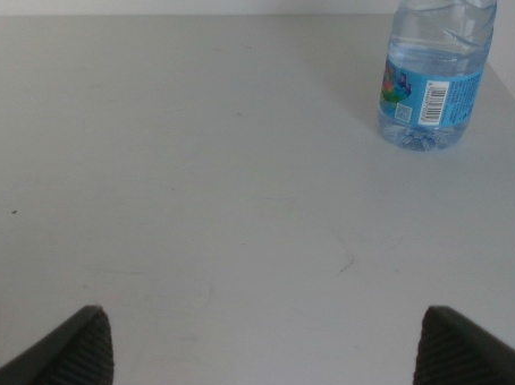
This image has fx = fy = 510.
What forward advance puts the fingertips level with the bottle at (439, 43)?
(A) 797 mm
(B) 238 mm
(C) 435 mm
B
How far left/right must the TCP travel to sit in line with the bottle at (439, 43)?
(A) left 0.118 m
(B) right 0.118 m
B
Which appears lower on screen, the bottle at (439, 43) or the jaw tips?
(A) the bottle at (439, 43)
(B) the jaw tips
B
